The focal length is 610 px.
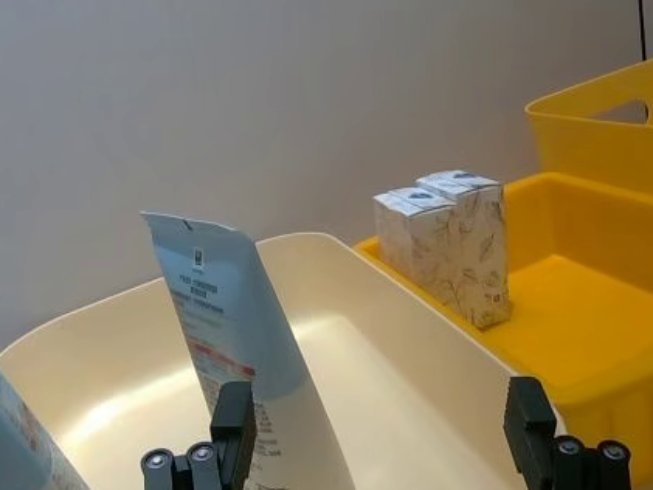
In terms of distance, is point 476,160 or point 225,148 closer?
point 225,148

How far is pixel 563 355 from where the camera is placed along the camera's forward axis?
0.368 meters

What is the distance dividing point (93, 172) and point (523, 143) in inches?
14.17

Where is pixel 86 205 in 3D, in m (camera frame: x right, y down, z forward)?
(-0.169, -0.027, 0.442)

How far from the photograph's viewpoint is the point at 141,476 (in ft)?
1.232

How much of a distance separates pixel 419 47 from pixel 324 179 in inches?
5.11

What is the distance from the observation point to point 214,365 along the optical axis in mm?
229

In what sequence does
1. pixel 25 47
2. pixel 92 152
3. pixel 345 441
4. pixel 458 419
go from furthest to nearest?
pixel 92 152, pixel 25 47, pixel 345 441, pixel 458 419

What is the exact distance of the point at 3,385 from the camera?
0.226 metres

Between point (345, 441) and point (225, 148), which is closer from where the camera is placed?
point (345, 441)

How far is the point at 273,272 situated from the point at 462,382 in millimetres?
227

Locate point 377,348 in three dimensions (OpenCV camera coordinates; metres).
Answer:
(0.035, 0.070, 0.410)

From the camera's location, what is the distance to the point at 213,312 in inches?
8.62

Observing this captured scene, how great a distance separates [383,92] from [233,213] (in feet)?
0.504

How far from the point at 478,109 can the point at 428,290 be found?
21.4 centimetres

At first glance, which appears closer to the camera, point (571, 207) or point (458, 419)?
point (458, 419)

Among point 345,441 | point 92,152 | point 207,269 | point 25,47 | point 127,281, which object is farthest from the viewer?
point 127,281

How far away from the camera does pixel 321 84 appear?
1.565 feet

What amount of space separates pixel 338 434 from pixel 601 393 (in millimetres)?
173

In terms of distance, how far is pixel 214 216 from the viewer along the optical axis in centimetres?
47.4

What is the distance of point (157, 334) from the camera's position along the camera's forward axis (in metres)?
0.470

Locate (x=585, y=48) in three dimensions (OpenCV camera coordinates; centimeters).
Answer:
(23.3, -17.6, 54.7)

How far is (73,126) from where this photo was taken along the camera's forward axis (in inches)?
16.84
